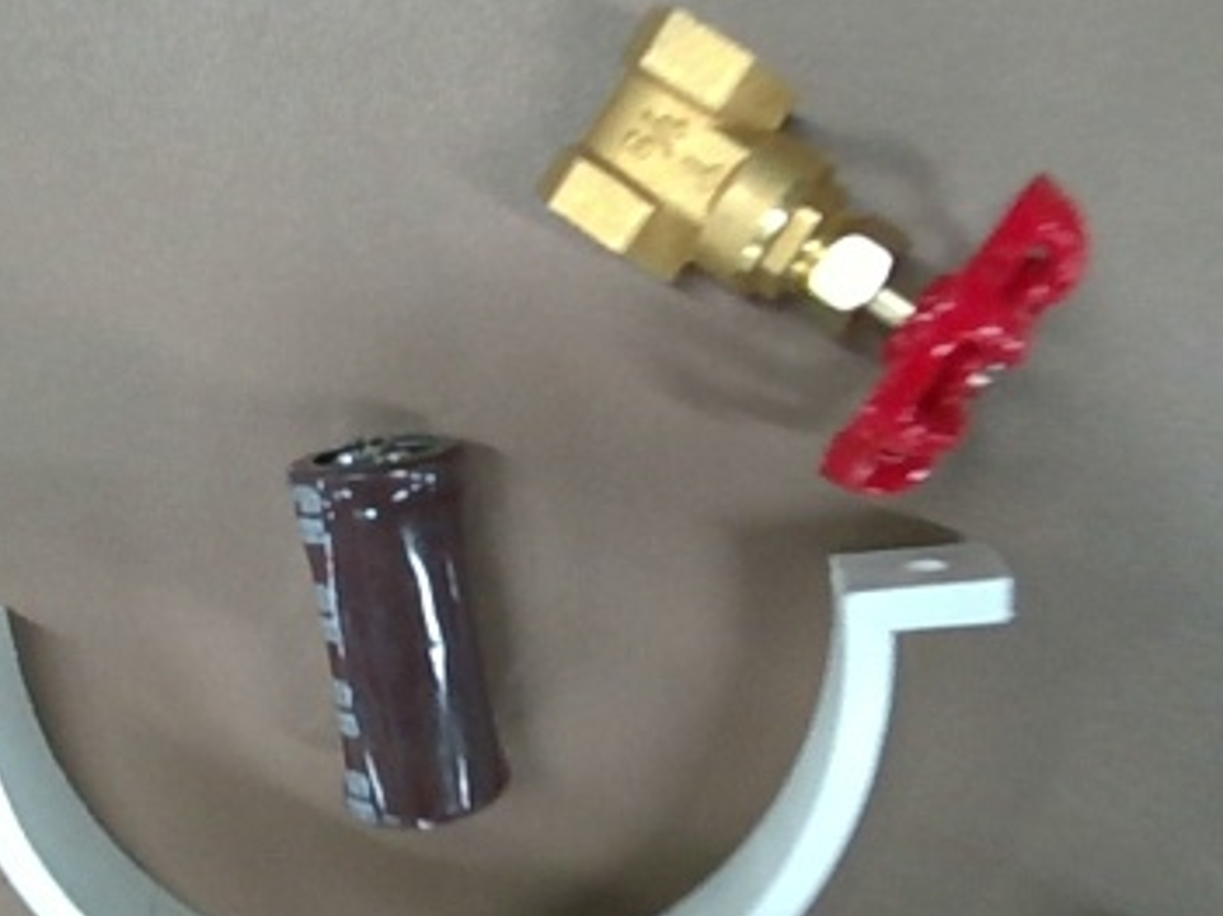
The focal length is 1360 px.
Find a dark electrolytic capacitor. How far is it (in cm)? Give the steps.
Location: (402, 632)
Edges: (372, 436), (426, 826)
Span in pixels = sqrt((426 - 372)^2 + (826 - 436)^2) = 394 px
True span: about 6.5 cm
Distance = focal length * true span / span in pixels = 1360 * 6.5 / 394 = 22.4 cm
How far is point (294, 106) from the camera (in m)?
0.223
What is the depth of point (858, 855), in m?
0.247
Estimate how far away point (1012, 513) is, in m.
0.228
